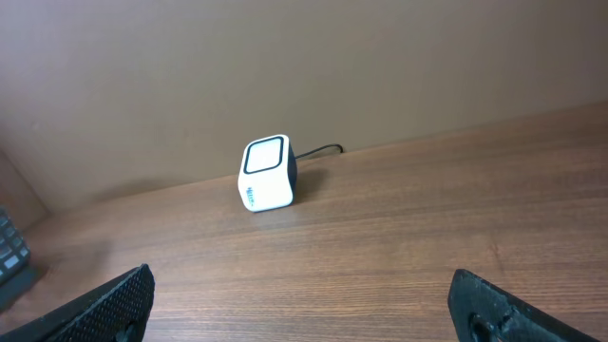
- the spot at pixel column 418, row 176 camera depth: 18.7 inches
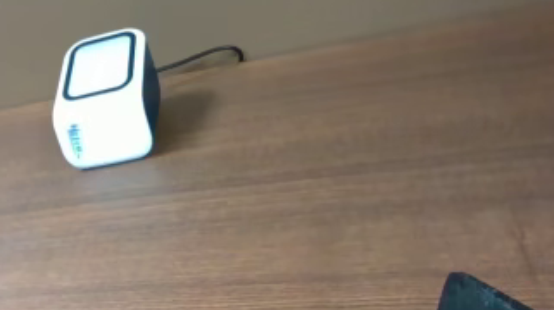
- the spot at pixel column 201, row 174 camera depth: 18.4 inches
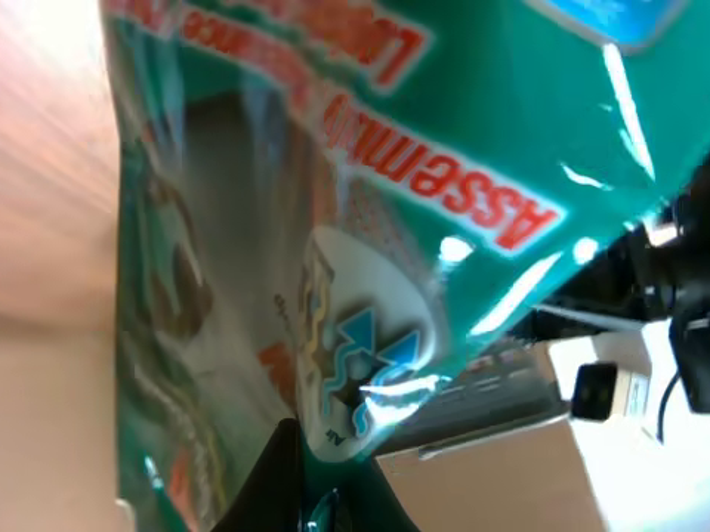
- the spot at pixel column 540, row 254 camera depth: 2.9 inches
